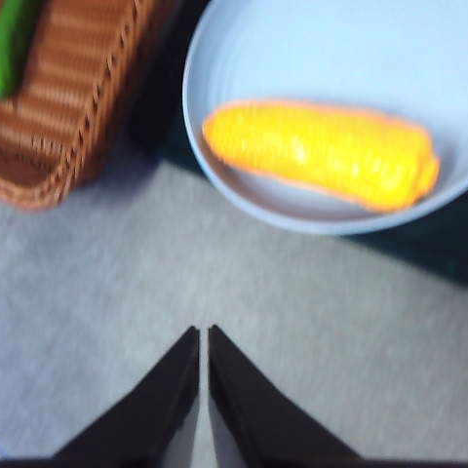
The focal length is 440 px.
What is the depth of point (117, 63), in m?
0.28
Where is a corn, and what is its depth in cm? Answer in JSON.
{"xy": [368, 158], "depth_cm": 22.0}
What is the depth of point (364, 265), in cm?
25.7
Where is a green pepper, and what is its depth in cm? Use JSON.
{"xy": [0, 73], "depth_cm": 35.9}
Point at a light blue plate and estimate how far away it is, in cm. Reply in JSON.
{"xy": [422, 60], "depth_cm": 26.3}
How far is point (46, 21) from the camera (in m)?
0.39
